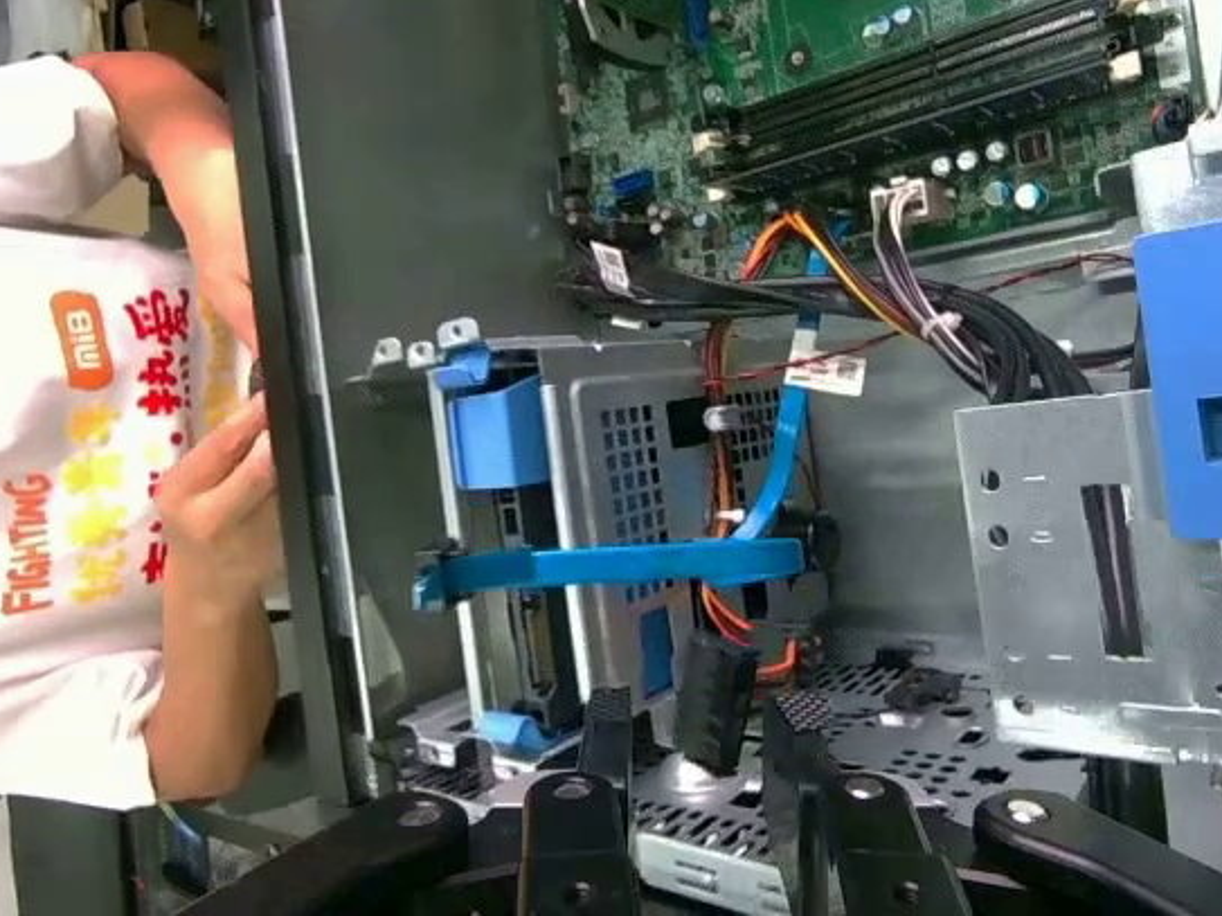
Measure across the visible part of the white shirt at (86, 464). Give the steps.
Actual span ≈ 54.2 cm
Edges: (86, 75), (86, 802)
Span in the image = 802 - 75 = 727 px
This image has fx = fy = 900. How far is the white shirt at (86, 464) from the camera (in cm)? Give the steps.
Distance from the camera = focal length × actual span / span in the image = 900 × 54.2 / 727 = 67.1 cm
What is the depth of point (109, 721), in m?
0.645
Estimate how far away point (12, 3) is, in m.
1.967
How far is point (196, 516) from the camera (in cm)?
50.3
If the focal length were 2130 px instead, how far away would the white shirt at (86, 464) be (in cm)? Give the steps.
Distance from the camera = focal length × actual span / span in the image = 2130 × 54.2 / 727 = 158.8 cm
